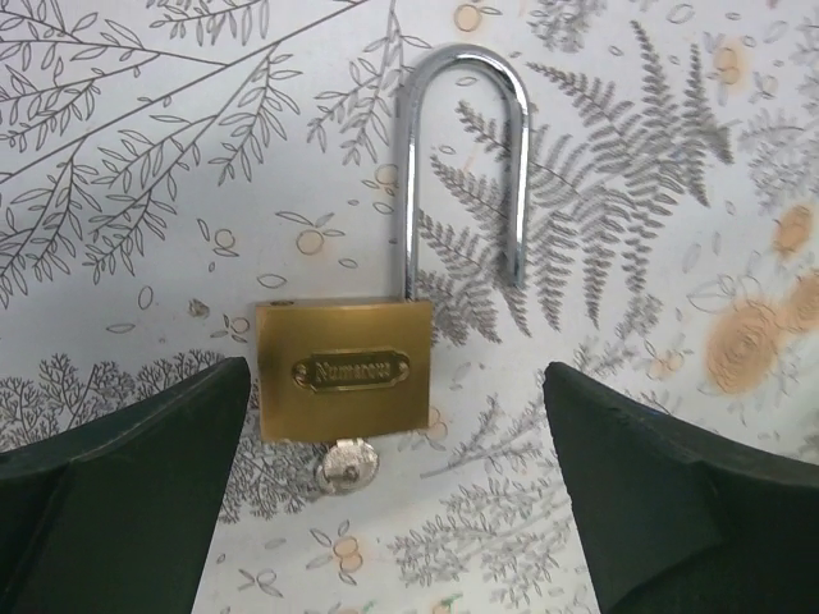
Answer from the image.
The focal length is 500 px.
[request] With the origin at the shackle seen at 476,56 and x increasing to the left in the image, is the brass padlock seen at 342,361's x coordinate positive or negative?
A. positive
B. negative
[reply] A
[request] If I drag the brass padlock seen at 342,361 straight away from the shackle seen at 476,56, which way does it move in the image, left or right?
A. left
B. right
[reply] A
